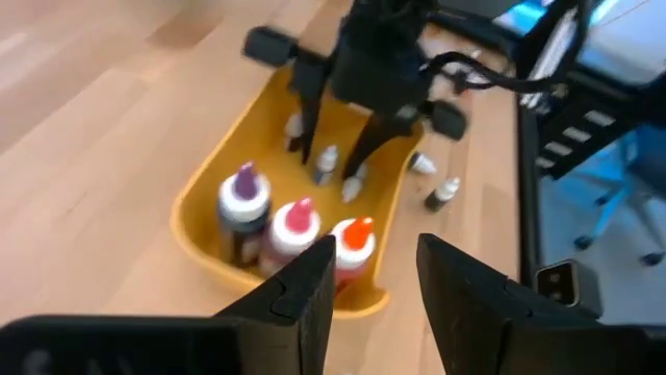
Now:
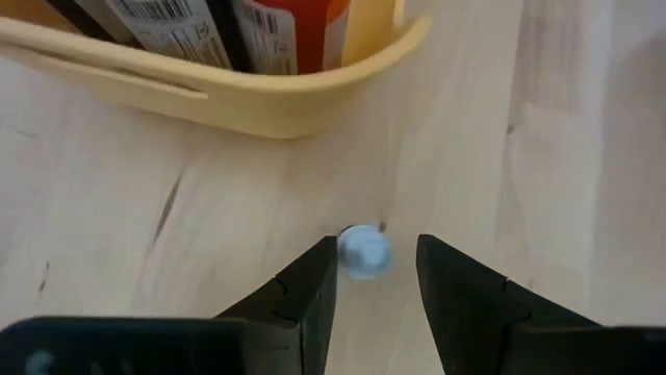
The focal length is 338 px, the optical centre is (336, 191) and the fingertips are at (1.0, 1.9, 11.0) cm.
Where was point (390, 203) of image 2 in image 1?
[360, 365]
